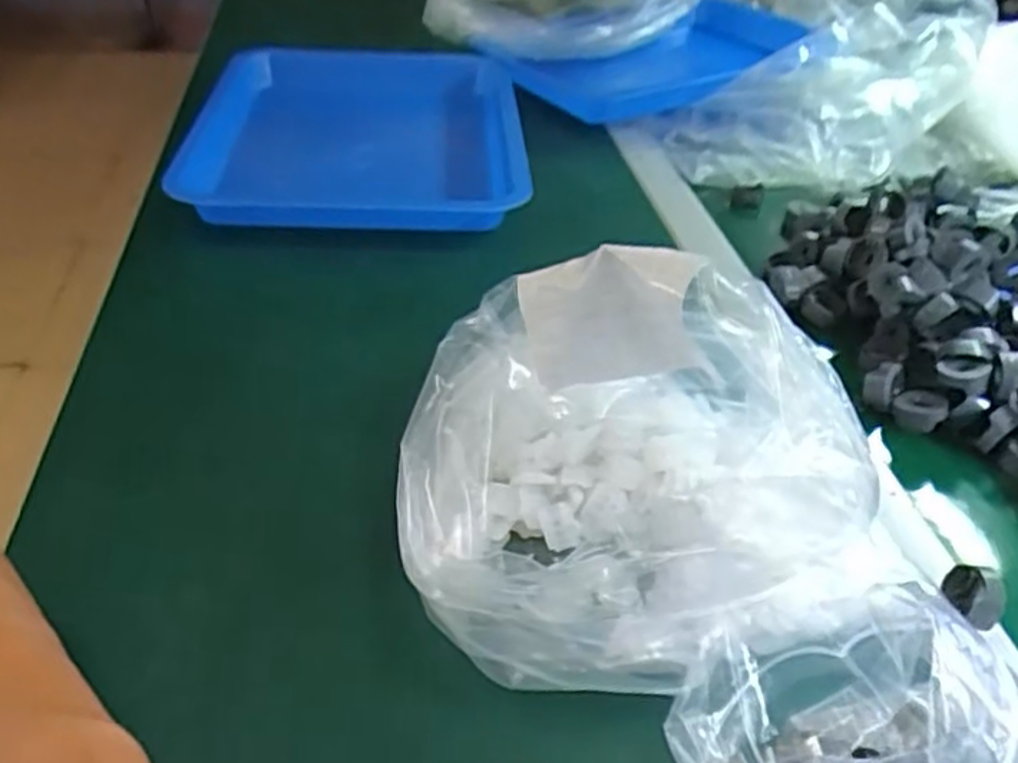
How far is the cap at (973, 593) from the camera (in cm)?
36.5
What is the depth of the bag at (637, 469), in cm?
36.3
